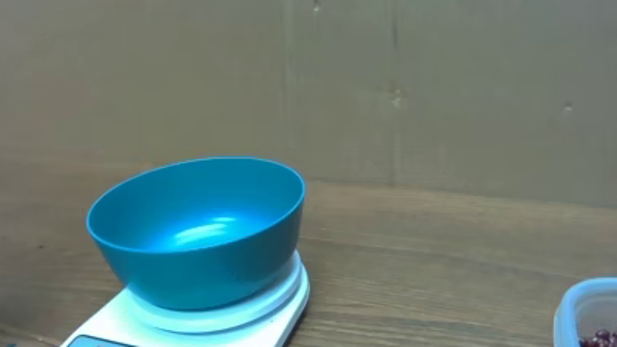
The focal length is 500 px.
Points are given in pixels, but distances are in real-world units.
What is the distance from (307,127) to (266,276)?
0.33m

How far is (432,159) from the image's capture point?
0.62m

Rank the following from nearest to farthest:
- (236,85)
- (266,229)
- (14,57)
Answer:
(266,229) → (236,85) → (14,57)

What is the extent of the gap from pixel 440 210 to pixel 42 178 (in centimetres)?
58.4

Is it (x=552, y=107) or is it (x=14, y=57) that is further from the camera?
(x=14, y=57)

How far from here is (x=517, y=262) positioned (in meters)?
0.46

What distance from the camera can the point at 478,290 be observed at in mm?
427

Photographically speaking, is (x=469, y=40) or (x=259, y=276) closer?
(x=259, y=276)

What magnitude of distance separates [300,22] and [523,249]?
36.9 centimetres

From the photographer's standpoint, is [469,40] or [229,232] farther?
[469,40]

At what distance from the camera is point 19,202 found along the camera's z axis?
2.216 feet

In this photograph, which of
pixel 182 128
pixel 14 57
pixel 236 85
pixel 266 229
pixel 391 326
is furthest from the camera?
pixel 14 57

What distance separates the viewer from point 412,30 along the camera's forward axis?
576 millimetres

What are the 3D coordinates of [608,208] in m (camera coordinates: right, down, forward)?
(0.340, 0.040, 0.554)

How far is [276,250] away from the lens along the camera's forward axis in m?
0.36

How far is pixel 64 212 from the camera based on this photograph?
2.098 feet

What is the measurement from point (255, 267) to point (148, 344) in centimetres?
9.5

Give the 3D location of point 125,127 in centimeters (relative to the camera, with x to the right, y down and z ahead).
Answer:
(-28.3, -7.1, 78.7)

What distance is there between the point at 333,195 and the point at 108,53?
1.317 feet

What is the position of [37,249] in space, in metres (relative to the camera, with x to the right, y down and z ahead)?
(-0.297, 0.083, 0.550)

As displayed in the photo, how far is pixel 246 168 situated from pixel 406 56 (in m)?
0.25

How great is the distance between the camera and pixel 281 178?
1.426 ft

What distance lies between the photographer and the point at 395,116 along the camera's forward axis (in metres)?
0.62
